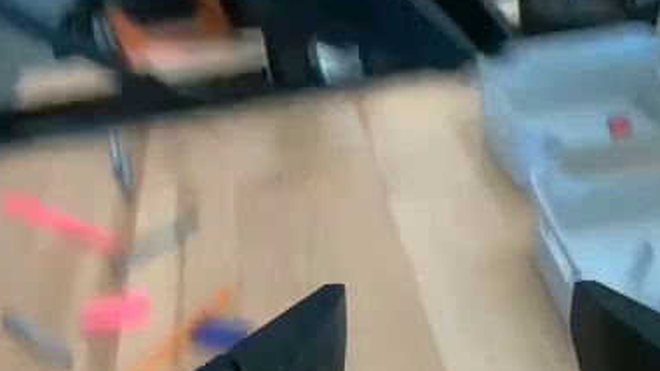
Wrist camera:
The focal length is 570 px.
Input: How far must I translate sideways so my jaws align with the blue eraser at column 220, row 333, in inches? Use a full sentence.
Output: Seen from the wrist camera, the blue eraser at column 220, row 333 is offset from the fingertips by 5.9 inches to the left.
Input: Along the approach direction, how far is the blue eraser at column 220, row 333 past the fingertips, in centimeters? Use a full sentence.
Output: In the gripper's forward direction, the gap from the tips to the blue eraser at column 220, row 333 measures 27.3 centimeters.
